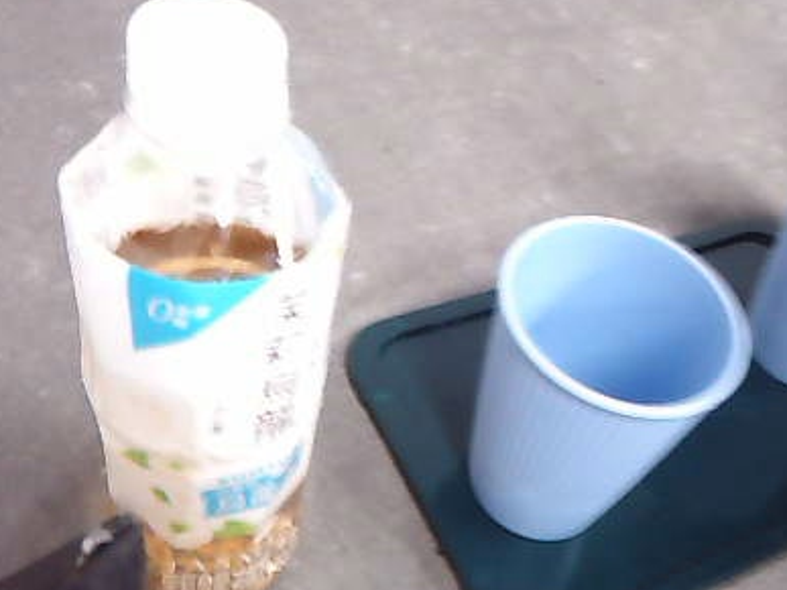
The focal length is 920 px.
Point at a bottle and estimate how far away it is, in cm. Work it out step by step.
Position in the image: (204, 210)
Endpoints: (81, 314), (335, 283)
Apparent size = sqrt((335 - 81)**2 + (314 - 283)**2) = 256 px
True size ~ 5.8 cm
Depth = focal length * true size / apparent size = 920 * 5.8 / 256 = 20.8 cm
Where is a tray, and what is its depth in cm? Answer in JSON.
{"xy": [751, 485], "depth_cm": 39.7}
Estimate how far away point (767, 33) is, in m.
0.652
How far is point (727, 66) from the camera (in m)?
0.614
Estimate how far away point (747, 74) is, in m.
0.612
